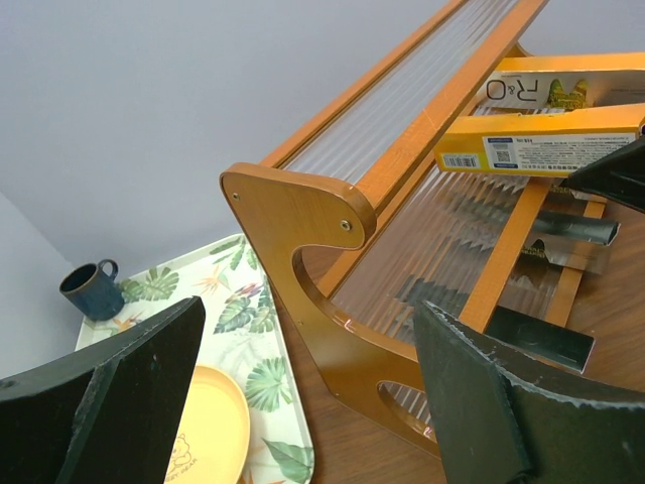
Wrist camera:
1. Which is farther out, pixel (x=450, y=441) or pixel (x=127, y=214)?
pixel (x=127, y=214)
2. Along the viewing direction, how far away is pixel (x=394, y=234)? [centimetres] Leave out the unit.
42.2
3. How far back from the lens is pixel (x=624, y=297)? [centimetres] Leave out the unit.
43.7
4. Distance, pixel (x=66, y=255) to pixel (x=484, y=59)? [centimetres] Leave out the unit.
70.5
5. Quick one: depth of pixel (x=484, y=59)? [centimetres] Leave out the unit.
29.3
6. Pixel (x=152, y=283) is how far from the camera? [centimetres] Leave out the unit.
67.3
7. What's the z-distance of pixel (x=66, y=255) from the camera? [centimetres] Leave out the unit.
67.3
